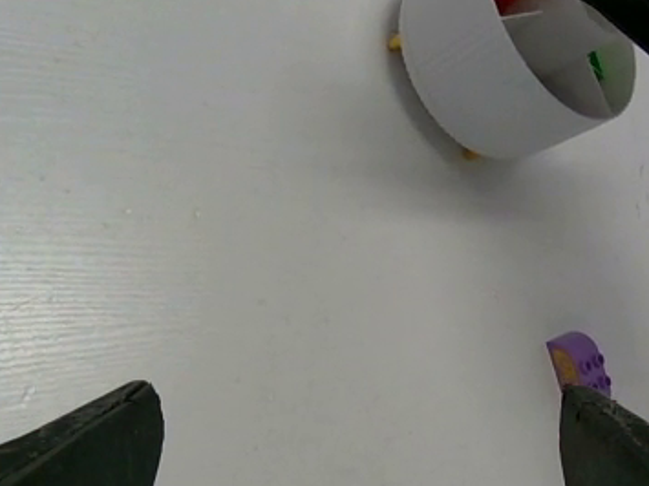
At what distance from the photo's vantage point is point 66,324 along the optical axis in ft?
1.05

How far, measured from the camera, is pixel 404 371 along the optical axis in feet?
1.37

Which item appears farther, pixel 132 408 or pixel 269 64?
pixel 269 64

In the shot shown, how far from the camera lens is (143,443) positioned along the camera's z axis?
0.14 m

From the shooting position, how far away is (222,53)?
409 mm

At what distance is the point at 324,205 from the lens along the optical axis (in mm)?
419

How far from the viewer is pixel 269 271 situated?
0.39 metres

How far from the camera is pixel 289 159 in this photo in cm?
41.4

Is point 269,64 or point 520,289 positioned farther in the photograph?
point 520,289

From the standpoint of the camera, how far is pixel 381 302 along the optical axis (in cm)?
42.2

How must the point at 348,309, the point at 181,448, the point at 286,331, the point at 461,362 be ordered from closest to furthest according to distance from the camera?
the point at 181,448 < the point at 286,331 < the point at 348,309 < the point at 461,362

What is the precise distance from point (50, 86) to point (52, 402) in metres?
0.14

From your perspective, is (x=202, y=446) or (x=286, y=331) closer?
(x=202, y=446)

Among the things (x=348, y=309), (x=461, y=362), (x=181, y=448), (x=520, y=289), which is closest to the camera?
(x=181, y=448)

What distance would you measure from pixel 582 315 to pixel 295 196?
0.26 meters

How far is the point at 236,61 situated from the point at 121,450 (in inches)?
12.46

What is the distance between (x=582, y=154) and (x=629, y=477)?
52.8 cm

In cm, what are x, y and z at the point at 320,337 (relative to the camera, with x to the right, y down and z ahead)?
(-0.2, 5.2, 39.1)

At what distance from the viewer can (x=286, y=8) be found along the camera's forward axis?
44.5 cm

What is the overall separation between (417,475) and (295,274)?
0.445ft

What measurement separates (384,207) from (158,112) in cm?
14.5

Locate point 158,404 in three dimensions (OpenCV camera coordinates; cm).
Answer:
(-3.5, 3.4, 15.3)

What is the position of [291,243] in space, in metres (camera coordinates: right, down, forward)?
(-0.017, 0.001, 0.398)
